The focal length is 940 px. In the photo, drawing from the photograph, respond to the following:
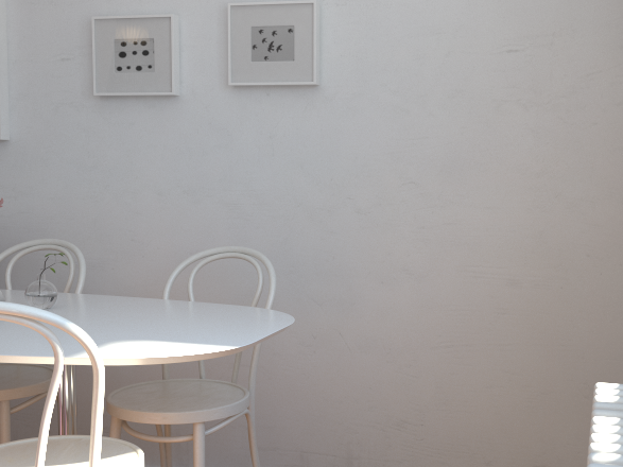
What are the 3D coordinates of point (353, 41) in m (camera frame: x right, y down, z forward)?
(0.14, -0.63, 3.13)

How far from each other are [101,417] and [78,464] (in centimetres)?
25

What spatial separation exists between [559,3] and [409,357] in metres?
1.24

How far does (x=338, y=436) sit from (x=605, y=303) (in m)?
1.02

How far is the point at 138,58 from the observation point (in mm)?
3329

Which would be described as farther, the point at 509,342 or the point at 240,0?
the point at 240,0

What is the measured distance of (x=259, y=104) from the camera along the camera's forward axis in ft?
10.7

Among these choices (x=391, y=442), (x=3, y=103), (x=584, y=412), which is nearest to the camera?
(x=584, y=412)

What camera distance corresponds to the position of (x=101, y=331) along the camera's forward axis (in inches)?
90.1

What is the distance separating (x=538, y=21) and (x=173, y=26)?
1232 millimetres

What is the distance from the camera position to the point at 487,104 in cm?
301

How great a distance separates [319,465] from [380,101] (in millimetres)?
1272

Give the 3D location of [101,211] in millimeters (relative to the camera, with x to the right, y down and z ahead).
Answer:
(-758, -77, 3466)

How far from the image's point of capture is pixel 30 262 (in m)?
3.57

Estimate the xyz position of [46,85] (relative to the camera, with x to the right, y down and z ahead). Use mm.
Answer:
(-958, -535, 3500)

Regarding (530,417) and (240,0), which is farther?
(240,0)

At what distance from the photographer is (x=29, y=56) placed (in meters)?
3.51

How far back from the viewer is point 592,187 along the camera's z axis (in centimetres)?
292

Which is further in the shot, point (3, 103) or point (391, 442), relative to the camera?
point (3, 103)

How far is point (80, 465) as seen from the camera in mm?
2096

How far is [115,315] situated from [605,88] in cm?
162

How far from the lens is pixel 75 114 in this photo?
3471mm

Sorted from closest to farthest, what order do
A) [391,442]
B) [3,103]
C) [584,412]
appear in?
[584,412] → [391,442] → [3,103]
